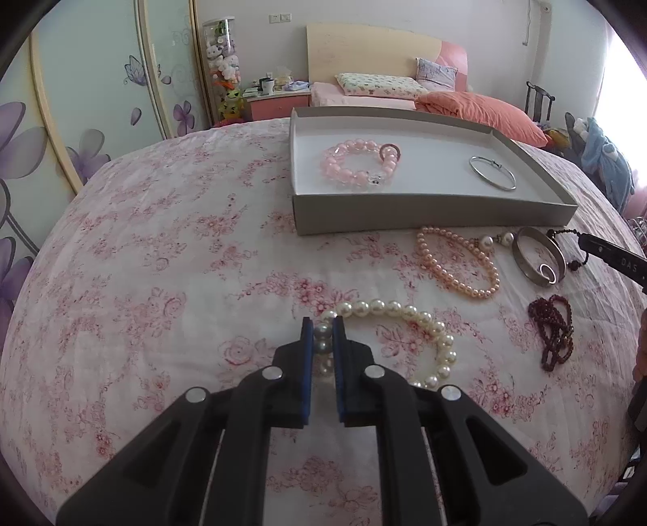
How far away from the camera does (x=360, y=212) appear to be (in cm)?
16.5

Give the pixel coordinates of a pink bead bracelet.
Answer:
[358, 168]

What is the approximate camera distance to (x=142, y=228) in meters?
0.19

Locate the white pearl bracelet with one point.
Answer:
[404, 311]

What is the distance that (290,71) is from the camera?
159.9 cm

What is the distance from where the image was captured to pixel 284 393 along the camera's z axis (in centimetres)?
6.8

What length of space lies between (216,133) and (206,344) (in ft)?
1.09

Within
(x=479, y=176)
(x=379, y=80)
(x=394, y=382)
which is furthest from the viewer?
(x=379, y=80)

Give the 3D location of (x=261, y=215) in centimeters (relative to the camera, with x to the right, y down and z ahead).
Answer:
(-5.0, -4.0, 19.4)

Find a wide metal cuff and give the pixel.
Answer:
(540, 257)

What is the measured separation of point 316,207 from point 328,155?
4.12 inches

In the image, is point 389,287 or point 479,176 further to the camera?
point 479,176

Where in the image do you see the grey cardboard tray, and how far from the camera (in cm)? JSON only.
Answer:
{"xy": [425, 211], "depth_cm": 16.6}

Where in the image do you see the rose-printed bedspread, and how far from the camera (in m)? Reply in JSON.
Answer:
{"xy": [161, 283], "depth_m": 0.152}

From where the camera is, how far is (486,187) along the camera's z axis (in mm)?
227

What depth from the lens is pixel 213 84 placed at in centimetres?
145.5

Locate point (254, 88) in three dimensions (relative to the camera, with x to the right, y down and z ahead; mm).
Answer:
(-536, -1372, 1540)

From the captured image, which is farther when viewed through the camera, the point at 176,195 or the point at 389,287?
the point at 176,195

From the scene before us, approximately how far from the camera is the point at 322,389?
0.11 metres

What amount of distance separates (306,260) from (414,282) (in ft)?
0.24

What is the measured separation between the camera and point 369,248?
6.76 inches

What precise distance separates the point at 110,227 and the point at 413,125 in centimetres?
41.2

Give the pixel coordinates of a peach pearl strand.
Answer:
(460, 263)
